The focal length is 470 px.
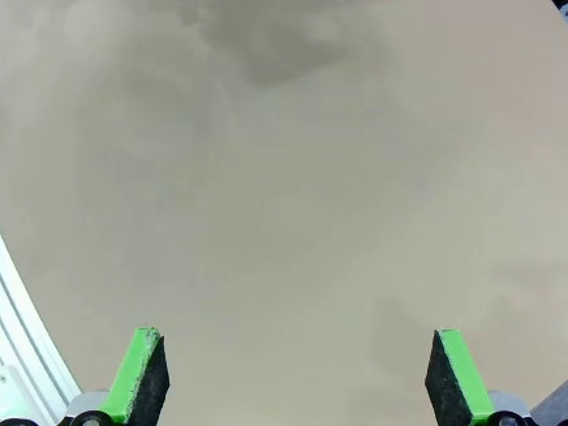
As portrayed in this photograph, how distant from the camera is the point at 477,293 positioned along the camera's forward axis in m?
0.387

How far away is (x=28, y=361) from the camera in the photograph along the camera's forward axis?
0.512 meters

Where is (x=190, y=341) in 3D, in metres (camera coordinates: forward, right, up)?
(0.379, -0.078, -0.107)

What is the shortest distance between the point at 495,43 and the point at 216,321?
36.8 cm

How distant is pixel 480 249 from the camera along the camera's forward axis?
0.391 meters

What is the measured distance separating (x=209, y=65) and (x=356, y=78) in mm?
131

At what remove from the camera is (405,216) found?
392 millimetres

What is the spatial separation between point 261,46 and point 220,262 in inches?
7.63

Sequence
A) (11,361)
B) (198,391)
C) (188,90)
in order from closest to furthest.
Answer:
(198,391), (188,90), (11,361)

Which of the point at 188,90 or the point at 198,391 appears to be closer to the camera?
the point at 198,391

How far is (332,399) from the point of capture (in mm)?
376

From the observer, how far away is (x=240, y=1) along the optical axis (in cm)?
40.9

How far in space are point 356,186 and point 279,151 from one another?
0.071 metres

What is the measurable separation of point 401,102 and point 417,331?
20.0cm

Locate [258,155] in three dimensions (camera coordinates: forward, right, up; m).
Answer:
(0.395, -0.021, 0.048)

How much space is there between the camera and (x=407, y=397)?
377 millimetres

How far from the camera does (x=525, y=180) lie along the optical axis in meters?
0.398

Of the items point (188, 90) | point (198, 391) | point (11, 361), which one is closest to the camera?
point (198, 391)

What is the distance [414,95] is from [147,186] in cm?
24.8

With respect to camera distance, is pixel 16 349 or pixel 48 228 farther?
pixel 16 349

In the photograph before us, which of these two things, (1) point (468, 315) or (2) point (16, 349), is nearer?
(1) point (468, 315)

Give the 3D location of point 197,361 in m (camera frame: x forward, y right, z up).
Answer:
(0.377, -0.073, -0.124)

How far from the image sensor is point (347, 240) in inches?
15.33
